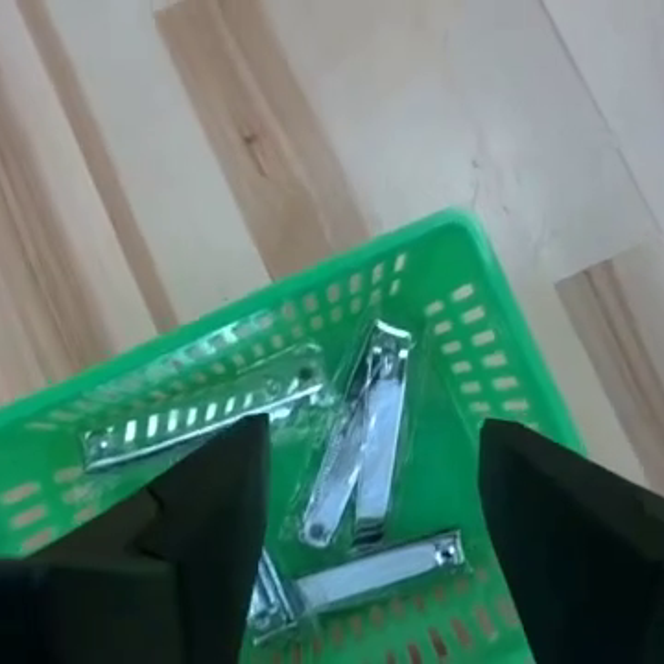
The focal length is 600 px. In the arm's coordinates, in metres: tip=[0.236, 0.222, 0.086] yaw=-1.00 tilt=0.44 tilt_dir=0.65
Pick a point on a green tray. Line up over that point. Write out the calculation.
Green tray: at (421, 275)
Going straight down, the gripper lands at: (361, 412)
Gap right in the picture ≈ 0.018 m
Gap up in the picture ≈ 0.042 m
Picture right, in the arm's axes = (cos(yaw), sin(yaw)) = (cos(-1.00), sin(-1.00)) = (0.540, -0.841)
Picture up, in the arm's axes = (-sin(yaw), cos(yaw)) = (0.841, 0.540)
Move = gap right × picture right + gap up × picture up = 0.018 × (0.540, -0.841) + 0.042 × (0.841, 0.540) = (0.045, 0.008) m
Target = tip + move = (0.236, 0.222) + (0.045, 0.008) = (0.281, 0.230) m
Distance to move = √(0.045² + 0.008²) = 0.046 m
Already lined up (within 0.02 m)? 0.046 ≥ 0.02, so no
